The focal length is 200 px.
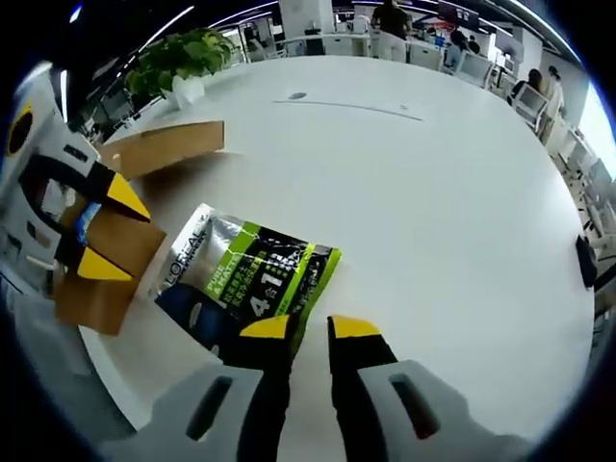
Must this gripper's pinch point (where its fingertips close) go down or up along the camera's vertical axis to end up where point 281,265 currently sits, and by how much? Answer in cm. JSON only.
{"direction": "up", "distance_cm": 2.5}

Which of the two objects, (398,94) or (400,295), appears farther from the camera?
(398,94)

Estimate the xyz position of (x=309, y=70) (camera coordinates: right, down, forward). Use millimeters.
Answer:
(2, -486, 492)

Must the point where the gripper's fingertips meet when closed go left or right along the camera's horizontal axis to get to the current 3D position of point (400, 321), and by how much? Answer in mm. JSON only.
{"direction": "right", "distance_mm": 55}

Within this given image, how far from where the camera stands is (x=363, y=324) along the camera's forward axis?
0.302 feet

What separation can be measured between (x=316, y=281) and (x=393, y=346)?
0.076 meters

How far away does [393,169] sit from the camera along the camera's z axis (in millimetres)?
206

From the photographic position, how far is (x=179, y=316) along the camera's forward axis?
0.142 meters

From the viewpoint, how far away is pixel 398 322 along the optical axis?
124 mm

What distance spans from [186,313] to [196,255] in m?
0.057

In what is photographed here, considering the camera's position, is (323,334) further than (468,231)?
No

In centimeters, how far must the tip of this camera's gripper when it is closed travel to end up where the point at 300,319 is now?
2.0

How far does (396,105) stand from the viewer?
299 millimetres

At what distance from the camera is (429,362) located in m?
0.103

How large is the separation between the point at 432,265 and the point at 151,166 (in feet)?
0.904

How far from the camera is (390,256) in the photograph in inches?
6.04

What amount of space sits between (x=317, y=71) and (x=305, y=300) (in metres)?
0.617

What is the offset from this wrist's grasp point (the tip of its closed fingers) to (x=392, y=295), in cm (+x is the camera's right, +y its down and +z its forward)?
(5.1, -0.5, 0.9)

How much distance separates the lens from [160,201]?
0.770ft

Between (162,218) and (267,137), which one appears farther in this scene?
(267,137)

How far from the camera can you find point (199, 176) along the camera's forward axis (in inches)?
9.71

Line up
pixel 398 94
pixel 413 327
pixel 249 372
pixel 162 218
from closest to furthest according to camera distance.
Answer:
1. pixel 249 372
2. pixel 413 327
3. pixel 162 218
4. pixel 398 94

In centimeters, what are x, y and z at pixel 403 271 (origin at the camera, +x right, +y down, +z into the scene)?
(7.5, 3.5, 14.5)

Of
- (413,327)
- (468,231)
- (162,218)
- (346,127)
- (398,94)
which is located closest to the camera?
(413,327)

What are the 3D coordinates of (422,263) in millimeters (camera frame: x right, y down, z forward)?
(92, 29, 146)

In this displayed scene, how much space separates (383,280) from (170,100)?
2.636 ft

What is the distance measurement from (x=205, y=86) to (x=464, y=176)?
98.2cm
